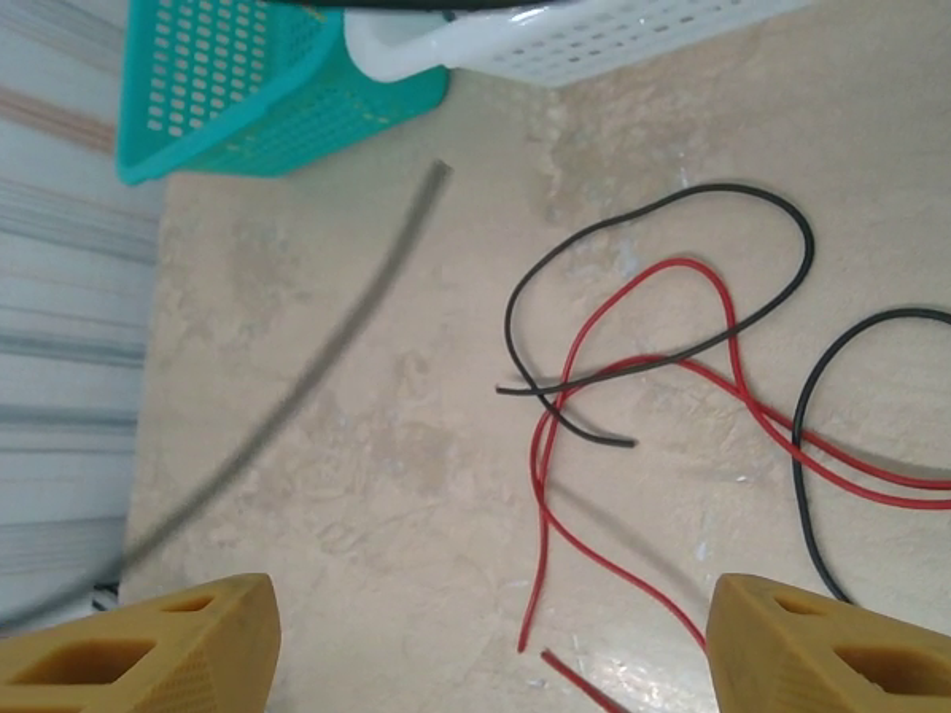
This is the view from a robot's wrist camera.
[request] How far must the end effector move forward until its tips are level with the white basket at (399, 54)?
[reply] Approx. 20.9 centimeters.
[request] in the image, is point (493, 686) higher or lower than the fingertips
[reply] Lower.
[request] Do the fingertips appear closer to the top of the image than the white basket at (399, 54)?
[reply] No.
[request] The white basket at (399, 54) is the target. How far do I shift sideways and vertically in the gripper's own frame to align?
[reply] 3.9 centimeters left, 7.6 centimeters up.
